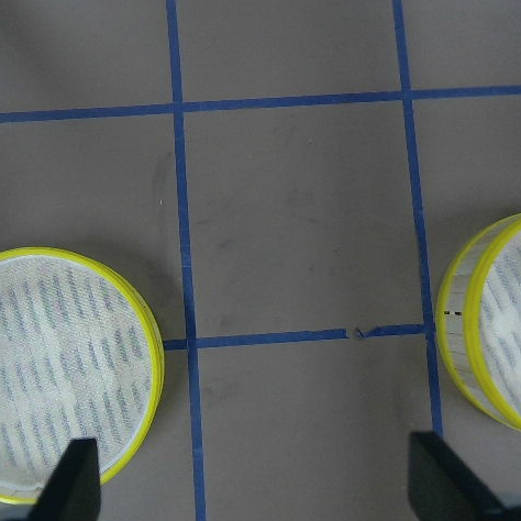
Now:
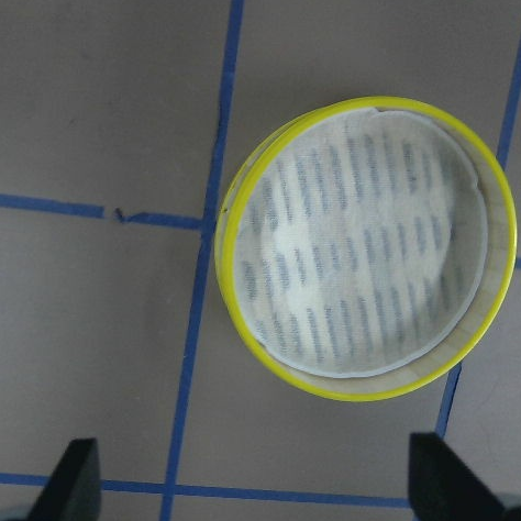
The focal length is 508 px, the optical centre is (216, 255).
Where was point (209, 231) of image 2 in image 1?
[431, 332]
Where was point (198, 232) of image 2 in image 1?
[422, 335]
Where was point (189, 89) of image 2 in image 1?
[393, 227]
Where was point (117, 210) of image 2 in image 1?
[356, 329]
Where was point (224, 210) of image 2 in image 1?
[446, 313]
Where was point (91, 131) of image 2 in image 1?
[327, 272]
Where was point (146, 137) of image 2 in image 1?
[368, 269]
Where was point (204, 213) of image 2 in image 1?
[424, 319]
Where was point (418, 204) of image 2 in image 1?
out of view
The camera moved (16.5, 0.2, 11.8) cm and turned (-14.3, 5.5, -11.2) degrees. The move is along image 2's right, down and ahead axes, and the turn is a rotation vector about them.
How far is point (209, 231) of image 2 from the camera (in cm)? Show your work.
Same point in image 1: (431, 332)
Lens distortion: small
Without the rotation = (431, 332) rotated by (14.3, -5.5, 11.2) degrees = (367, 239)
Disparity in x = 367 - 209 = 158 px
Pixels from centre = 367 - 216 = 151 px
Depth = (focal length · move right - pixels from centre · move ahead) / disparity = (508 · 16.5 - 151 · 11.8) / 158 = (8382 - 1781.8) / 158 = 6600.2 / 158 = 41.8 cm
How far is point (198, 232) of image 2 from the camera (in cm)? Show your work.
Same point in image 1: (422, 335)
Lens distortion: small
Without the rotation = (422, 335) rotated by (14.3, -5.5, 11.2) degrees = (358, 240)
Disparity in x = 358 - 198 = 160 px
Pixels from centre = 358 - 216 = 142 px
Depth = (focal length · move right - pixels from centre · move ahead) / disparity = (508 · 16.5 - 142 · 11.8) / 160 = (8382 - 1675.6) / 160 = 6706.4 / 160 = 41.9 cm
